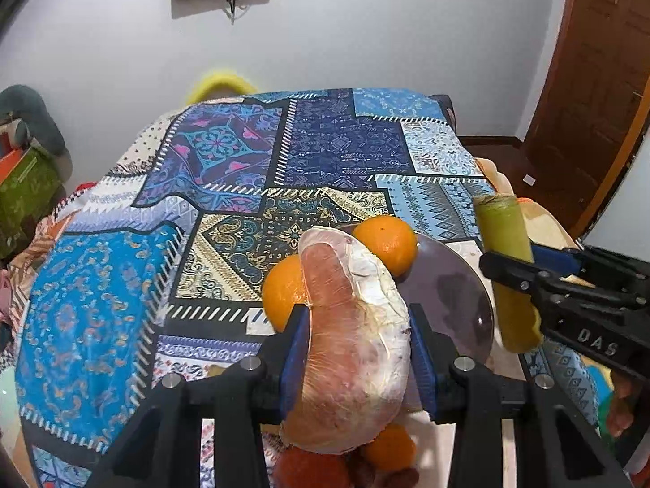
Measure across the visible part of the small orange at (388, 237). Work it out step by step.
Actual size ~ 5.7 cm
Endpoints: (369, 218), (412, 262)
Apparent size = sqrt((412 - 369)**2 + (262 - 218)**2) = 62 px
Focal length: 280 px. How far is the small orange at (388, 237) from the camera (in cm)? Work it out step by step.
Distance = focal length * actual size / apparent size = 280 * 5.7 / 62 = 25.7 cm
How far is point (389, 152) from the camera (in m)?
0.43
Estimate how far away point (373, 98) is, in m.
0.50
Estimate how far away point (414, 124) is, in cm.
47.5
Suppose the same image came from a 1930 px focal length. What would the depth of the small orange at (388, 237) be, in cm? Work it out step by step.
Distance = focal length * actual size / apparent size = 1930 * 5.7 / 62 = 177.4 cm
